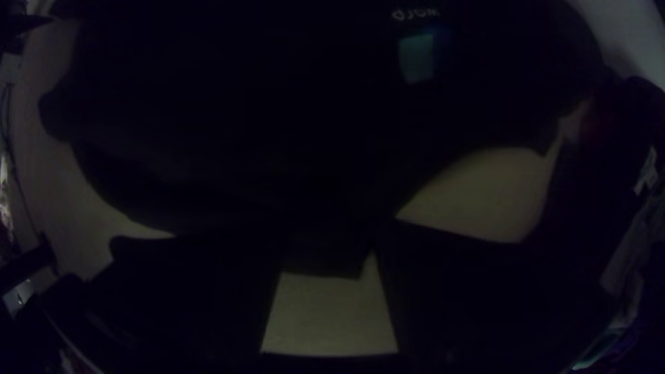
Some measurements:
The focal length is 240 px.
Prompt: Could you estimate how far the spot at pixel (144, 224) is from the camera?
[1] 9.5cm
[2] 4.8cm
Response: 1

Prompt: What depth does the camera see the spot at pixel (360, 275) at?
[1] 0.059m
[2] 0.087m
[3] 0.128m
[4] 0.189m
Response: 3

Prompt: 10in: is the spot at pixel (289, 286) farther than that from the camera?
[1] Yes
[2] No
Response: 2

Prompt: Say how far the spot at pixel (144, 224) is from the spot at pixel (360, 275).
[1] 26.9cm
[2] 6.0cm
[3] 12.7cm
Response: 3

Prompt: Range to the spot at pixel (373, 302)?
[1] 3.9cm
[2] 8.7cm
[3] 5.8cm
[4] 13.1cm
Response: 4

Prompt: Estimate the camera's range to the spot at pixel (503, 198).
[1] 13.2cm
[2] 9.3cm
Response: 1

